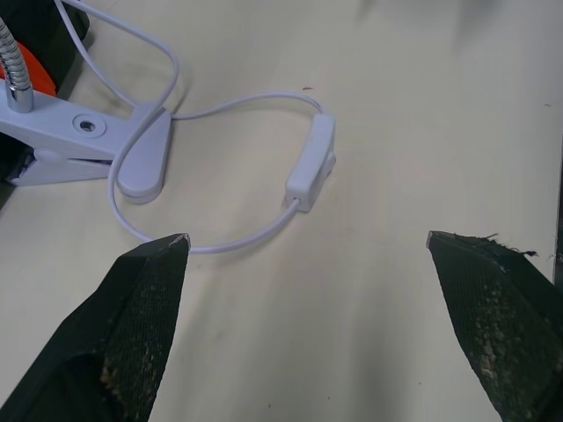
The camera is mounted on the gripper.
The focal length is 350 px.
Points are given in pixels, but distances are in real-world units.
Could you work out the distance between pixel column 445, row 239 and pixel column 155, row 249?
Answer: Around 7.5 centimetres.
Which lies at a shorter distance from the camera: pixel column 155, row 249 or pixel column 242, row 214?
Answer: Pixel column 155, row 249.
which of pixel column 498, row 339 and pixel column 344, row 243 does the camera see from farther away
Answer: Pixel column 344, row 243.
